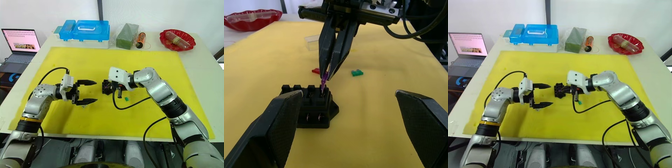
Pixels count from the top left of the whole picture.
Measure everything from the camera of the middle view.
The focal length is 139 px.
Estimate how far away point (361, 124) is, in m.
0.157
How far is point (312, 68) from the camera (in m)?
0.264
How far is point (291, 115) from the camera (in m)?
0.080
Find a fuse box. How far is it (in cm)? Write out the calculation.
Location: (309, 105)
Edges: (309, 128), (309, 85)
Size in the image = 128 - 85 = 43 px
True size ≈ 4.9 cm
Depth = focal length · true size / size in the image = 139 · 4.9 / 43 = 15.8 cm
